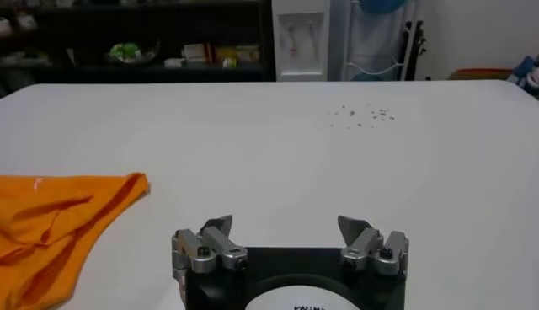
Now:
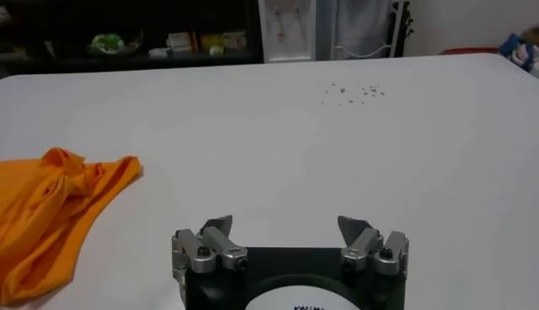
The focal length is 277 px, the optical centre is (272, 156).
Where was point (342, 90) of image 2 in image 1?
[351, 113]
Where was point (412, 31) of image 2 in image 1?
[424, 50]
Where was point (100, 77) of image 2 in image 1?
[116, 89]
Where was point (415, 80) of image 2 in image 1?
[425, 105]
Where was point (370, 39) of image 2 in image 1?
[383, 56]
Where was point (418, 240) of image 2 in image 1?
[421, 275]
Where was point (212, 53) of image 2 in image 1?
[225, 65]
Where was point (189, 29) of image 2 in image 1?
[204, 41]
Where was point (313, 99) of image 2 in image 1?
[322, 121]
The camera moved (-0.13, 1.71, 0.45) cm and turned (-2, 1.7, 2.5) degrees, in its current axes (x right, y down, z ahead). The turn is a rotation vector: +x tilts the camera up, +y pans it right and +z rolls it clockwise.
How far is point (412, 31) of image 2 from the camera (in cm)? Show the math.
Match in image 1: (424, 50)
Lens distortion: small
Without the rotation = (424, 50) rotated by (2, -1.7, -2.5) degrees = (411, 34)
Shift in y = 34 − 31 = 3 px, too small to triangulate
Depth ≈ 171.6 cm
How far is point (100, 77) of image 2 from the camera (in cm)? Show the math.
Match in image 1: (116, 89)
Lens distortion: small
Without the rotation = (116, 89) rotated by (2, -1.7, -2.5) degrees = (100, 85)
Shift in y = 85 − 77 = 8 px, too small to triangulate
Depth ≈ 67.2 cm
